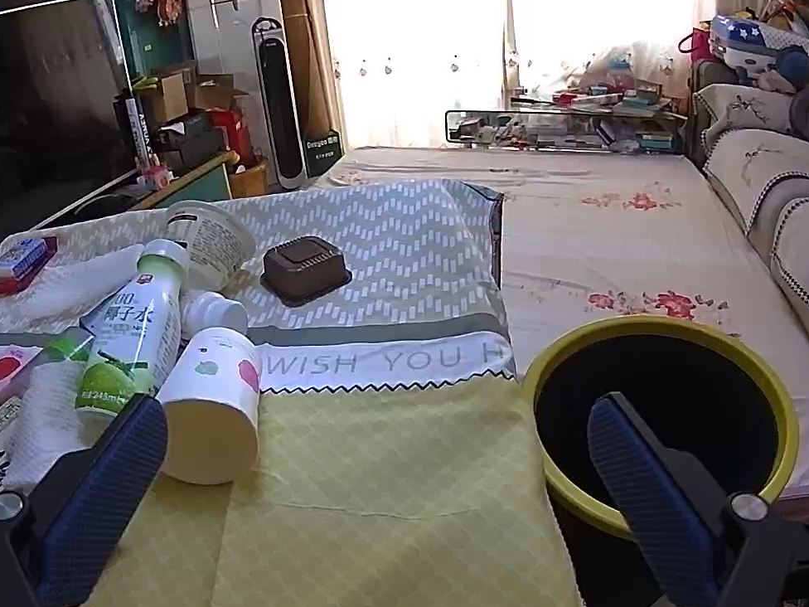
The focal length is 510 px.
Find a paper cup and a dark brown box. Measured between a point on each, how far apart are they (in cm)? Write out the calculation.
Paper cup: pixel (212, 412), depth ≈ 24.4 cm
Dark brown box: pixel (303, 271), depth ≈ 42.8 cm
Gap across the image ≈ 7.1 cm
Depth gap = 42.8 - 24.4 = 18.4 cm
Straight-line distance = √(gap across the image² + depth gap²) = √(7.1² + 18.4²) = 19.7 cm
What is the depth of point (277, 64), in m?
2.419
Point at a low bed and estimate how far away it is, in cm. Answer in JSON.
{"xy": [614, 230], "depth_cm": 158.3}
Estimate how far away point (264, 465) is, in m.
0.278
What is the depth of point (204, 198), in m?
2.176
